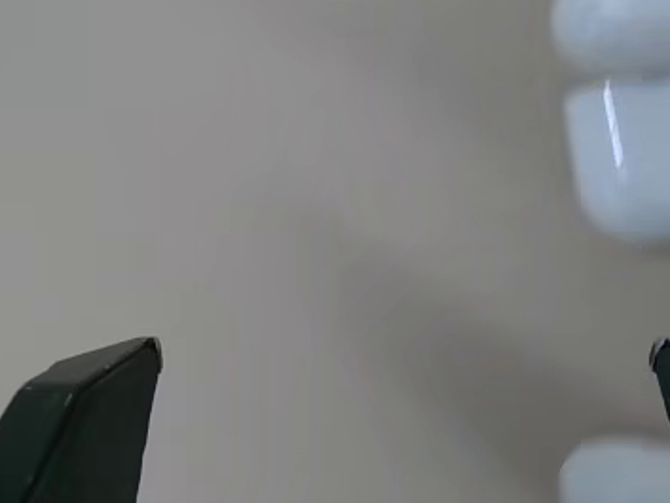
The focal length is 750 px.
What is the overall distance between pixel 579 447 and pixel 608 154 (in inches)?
2.13

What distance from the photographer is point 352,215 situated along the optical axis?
0.517 ft

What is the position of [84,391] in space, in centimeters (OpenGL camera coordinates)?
(-2.6, -1.4, -7.6)

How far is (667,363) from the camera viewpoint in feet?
0.33

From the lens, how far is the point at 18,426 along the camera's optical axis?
0.228 ft

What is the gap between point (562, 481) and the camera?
0.451 feet

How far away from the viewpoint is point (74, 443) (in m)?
0.07

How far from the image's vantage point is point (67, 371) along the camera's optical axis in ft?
0.27

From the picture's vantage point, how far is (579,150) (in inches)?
5.34

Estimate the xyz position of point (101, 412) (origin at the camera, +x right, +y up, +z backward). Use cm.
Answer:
(-2.5, -1.7, -7.8)

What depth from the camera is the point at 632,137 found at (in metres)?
0.13

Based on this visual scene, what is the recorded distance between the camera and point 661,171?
12.8cm

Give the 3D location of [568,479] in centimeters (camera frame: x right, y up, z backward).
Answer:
(4.4, -4.3, -13.7)
